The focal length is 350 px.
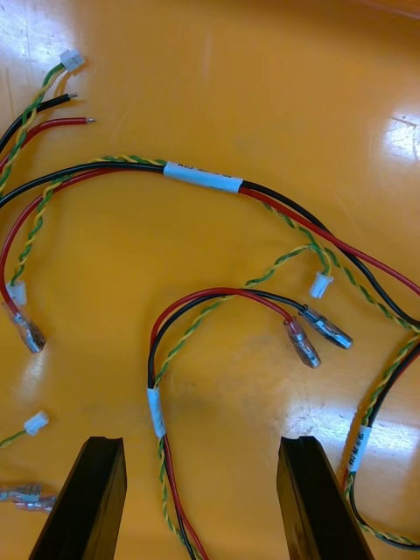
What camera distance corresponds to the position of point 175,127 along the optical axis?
0.105m

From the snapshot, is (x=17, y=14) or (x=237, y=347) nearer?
(x=17, y=14)

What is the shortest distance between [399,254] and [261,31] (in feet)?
0.271

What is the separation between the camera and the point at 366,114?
0.104 meters

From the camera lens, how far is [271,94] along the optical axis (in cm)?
10.2

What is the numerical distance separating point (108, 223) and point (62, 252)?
0.064 ft

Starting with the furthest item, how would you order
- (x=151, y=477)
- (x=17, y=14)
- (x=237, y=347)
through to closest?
(x=151, y=477)
(x=237, y=347)
(x=17, y=14)

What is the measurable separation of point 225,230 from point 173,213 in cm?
1.8

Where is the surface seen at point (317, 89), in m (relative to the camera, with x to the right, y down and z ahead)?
(0.034, -0.056, 0.102)

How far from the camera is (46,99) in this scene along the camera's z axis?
10.3cm

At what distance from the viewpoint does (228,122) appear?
4.12 inches

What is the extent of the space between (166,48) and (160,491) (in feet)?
0.564

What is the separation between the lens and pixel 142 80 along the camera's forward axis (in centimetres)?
10.1

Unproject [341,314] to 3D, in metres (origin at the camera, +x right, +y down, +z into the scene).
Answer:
(0.051, 0.013, 0.125)

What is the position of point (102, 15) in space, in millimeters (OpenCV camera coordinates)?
(-28, -74, 96)

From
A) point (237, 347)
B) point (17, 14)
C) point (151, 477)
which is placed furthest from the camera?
point (151, 477)

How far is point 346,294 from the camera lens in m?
0.123

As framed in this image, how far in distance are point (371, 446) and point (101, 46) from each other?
0.177 meters

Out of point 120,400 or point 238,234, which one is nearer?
point 238,234

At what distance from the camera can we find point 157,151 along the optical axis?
0.352ft

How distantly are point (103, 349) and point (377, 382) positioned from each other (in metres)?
0.107

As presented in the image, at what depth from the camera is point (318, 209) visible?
0.370 feet
